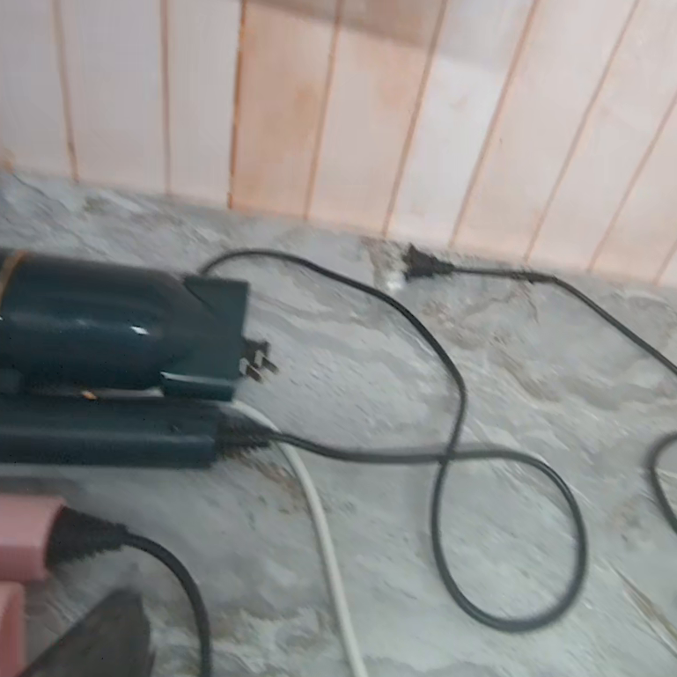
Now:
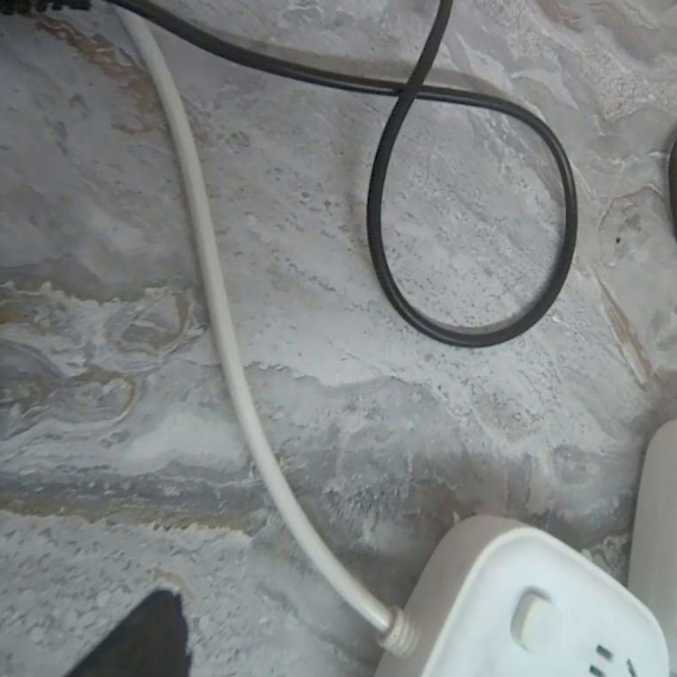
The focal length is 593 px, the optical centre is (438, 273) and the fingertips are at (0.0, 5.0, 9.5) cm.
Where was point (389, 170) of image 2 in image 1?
[442, 511]
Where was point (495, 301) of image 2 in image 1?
[534, 595]
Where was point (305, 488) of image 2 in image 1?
out of view
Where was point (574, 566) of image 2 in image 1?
out of view
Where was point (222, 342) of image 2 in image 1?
[347, 641]
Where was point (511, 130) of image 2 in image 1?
[522, 471]
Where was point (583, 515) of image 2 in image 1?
out of view
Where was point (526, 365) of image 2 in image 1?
[571, 646]
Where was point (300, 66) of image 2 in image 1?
[381, 455]
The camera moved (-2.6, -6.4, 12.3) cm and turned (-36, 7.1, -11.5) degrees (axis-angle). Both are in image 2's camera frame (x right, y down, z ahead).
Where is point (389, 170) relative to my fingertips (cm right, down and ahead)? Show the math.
In image 1: (442, 511)
Lens distortion: small, but non-square pixels can throw off triangulation
Estimated depth: about 22.5 cm
Right of the camera: about -1.9 cm
Down from the camera: about -3.7 cm
Offset = (right, down, depth) - fingertips = (-1.9, -3.7, 22.5) - (0.0, 5.0, 9.5) = (-1.9, -8.7, 13.0) cm
Is that point where the fingertips would close? no
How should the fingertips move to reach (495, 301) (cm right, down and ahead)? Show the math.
In image 1: (534, 595)
Lens distortion: small, but non-square pixels can throw off triangulation
Estimated depth: about 23.8 cm
Right of the camera = (x - centre x) * depth / focal length = (495 - 438) * 23.8 / 593 = 2.3 cm
Down from the camera = (y - centre y) * depth / focal length = (301 - 273) * 23.8 / 593 = 1.1 cm
Offset = (right, down, depth) - fingertips = (2.3, 1.1, 23.8) - (0.0, 5.0, 9.5) = (2.3, -3.9, 14.3) cm
Is that point where the fingertips would close? no
